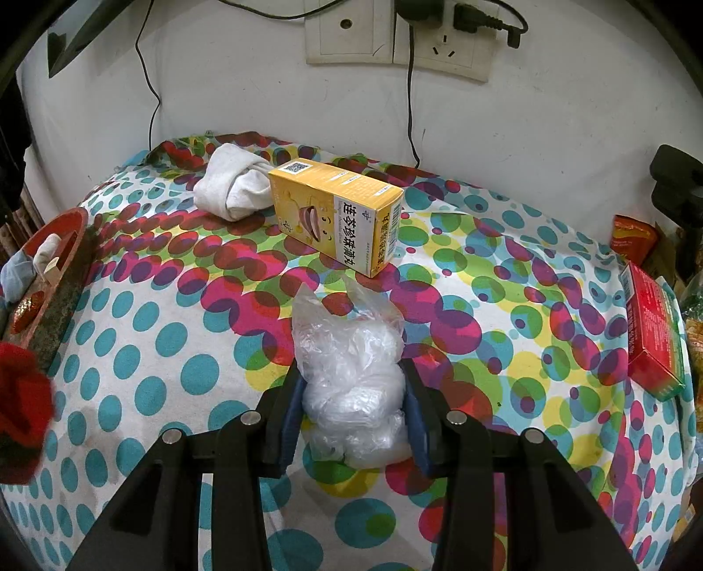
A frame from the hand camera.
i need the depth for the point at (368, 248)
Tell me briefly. 14.8 centimeters or so.
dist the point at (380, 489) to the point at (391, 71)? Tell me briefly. About 29.5 centimeters apart.
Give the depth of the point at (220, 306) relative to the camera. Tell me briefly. Approximately 15.1 centimeters.
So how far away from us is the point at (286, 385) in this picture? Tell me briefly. About 9.4 centimeters from the camera.
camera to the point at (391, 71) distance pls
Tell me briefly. Close to 17.6 centimeters.
